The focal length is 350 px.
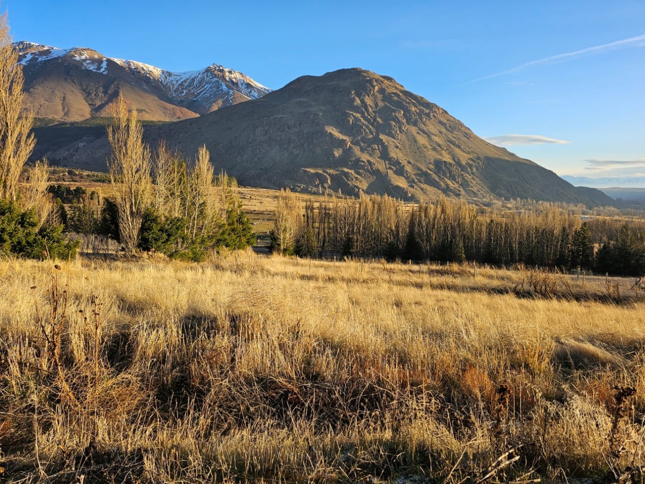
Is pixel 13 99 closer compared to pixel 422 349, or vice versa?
pixel 422 349

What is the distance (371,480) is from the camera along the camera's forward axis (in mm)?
2410

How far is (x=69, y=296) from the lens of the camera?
6086 mm

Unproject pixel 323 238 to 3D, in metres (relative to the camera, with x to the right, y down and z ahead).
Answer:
(0.08, -0.52, 55.59)

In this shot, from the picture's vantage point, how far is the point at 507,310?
31.8 ft

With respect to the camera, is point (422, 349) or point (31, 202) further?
point (31, 202)

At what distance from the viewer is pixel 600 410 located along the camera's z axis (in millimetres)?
3385

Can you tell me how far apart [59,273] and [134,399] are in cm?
621

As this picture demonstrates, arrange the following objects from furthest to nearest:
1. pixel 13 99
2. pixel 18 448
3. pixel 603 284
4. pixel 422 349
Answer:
pixel 603 284 > pixel 13 99 > pixel 422 349 > pixel 18 448

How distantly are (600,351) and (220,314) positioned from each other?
19.6ft

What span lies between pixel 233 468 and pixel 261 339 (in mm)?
2283

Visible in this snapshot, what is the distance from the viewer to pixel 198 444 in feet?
9.39

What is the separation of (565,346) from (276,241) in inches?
1386

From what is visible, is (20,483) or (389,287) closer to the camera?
(20,483)

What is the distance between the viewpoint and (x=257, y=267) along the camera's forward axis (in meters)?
19.5

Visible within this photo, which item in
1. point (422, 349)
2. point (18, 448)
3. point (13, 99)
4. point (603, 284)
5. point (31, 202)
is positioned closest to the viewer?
point (18, 448)

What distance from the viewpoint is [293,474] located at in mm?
2529

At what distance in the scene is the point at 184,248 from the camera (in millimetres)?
21156

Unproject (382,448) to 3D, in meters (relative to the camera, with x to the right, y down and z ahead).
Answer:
(0.48, 1.65, 2.83)

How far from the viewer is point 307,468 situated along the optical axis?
257 cm

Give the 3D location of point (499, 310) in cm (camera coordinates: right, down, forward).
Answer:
(494, 191, 987)

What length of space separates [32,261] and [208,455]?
40.5 ft

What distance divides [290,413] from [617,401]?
8.76 ft
